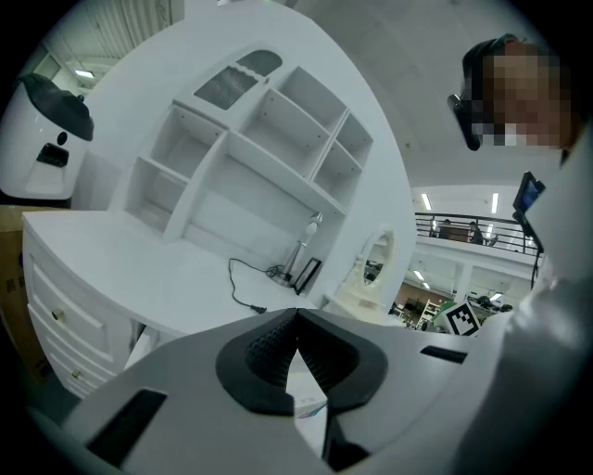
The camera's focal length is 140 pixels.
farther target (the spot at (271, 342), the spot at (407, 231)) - the spot at (407, 231)
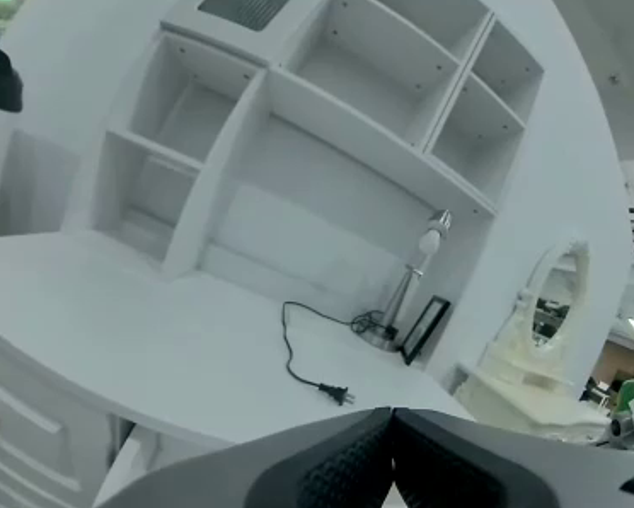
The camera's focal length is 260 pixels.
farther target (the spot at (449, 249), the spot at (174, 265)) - the spot at (449, 249)
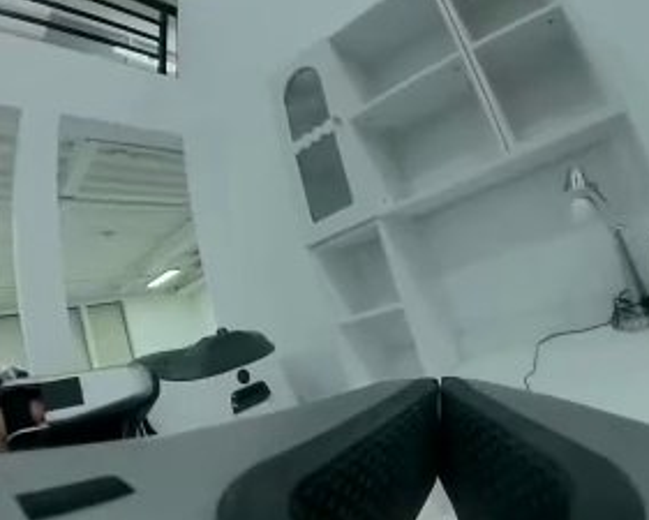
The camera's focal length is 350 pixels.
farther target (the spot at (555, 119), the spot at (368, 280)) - the spot at (368, 280)
